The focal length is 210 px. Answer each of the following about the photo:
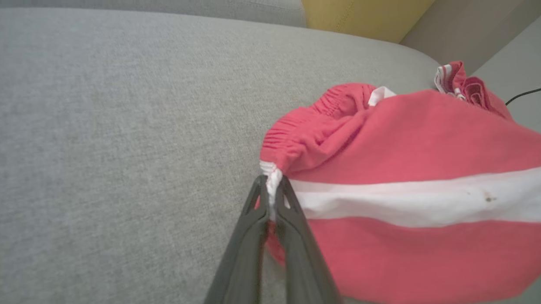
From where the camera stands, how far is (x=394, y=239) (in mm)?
109

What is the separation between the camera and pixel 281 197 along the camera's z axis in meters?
0.085

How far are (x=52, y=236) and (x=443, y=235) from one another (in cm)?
18.8

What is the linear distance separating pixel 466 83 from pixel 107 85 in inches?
17.30

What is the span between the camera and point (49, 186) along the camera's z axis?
96mm

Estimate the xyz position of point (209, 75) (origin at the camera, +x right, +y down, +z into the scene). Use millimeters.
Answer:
(-50, -63, 178)

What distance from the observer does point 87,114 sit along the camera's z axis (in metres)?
0.123

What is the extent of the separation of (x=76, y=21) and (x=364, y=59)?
1.081 ft

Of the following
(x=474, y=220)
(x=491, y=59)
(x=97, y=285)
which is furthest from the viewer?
(x=491, y=59)

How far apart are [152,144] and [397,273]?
156 millimetres

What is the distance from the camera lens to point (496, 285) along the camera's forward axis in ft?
0.353

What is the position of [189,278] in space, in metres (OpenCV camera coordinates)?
(-0.037, 0.059, 0.094)

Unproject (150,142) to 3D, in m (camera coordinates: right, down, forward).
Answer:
(-0.071, -0.005, 0.125)

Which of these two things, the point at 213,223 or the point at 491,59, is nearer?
the point at 213,223

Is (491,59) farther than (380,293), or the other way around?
(491,59)

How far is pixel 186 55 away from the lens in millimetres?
185

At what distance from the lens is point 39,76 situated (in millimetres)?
129

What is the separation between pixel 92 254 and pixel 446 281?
0.178 metres

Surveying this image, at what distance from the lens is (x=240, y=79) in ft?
0.612

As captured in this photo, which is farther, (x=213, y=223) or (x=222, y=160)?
(x=222, y=160)

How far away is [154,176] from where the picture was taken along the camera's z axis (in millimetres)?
115

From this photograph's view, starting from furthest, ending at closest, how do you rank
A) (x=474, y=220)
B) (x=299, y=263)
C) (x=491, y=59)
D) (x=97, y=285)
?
(x=491, y=59), (x=474, y=220), (x=97, y=285), (x=299, y=263)

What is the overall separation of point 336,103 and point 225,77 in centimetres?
9.3
